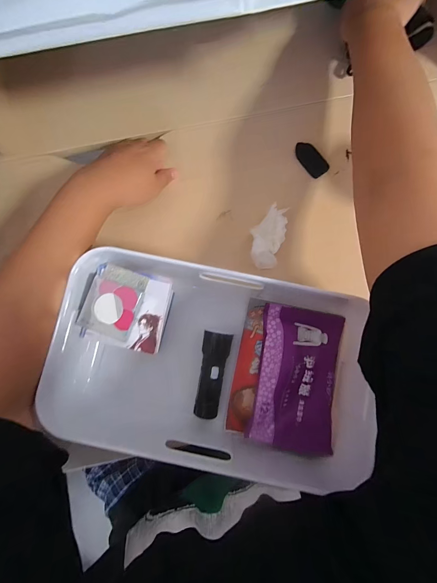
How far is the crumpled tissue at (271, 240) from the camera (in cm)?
33.3
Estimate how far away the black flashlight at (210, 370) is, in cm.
30.9
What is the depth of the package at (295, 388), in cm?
31.1
